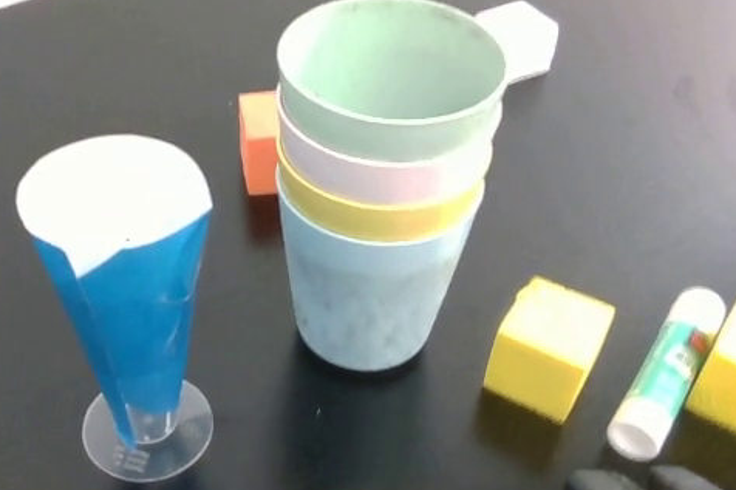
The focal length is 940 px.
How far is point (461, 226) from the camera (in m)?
0.332
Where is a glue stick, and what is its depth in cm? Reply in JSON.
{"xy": [639, 428], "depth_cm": 36.5}
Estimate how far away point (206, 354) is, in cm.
40.7
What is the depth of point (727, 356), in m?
0.367
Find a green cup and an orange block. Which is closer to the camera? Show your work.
Green cup: at (391, 78), depth ≈ 35.0 cm
Orange block: at (258, 105), depth ≈ 46.9 cm
Compare the depths: 35.0 < 46.9
Closer: green cup
